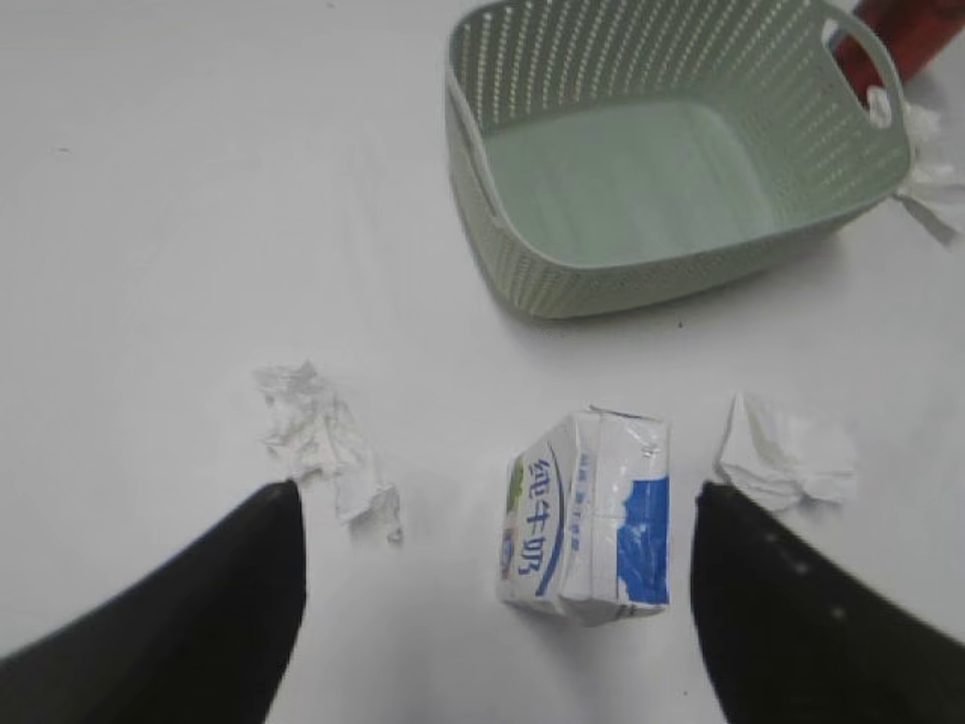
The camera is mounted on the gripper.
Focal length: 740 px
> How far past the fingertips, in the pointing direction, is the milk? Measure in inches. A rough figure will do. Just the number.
5
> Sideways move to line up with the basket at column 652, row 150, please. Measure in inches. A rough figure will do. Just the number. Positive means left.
-4
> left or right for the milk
right
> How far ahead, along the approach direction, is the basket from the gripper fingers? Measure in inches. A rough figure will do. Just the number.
14
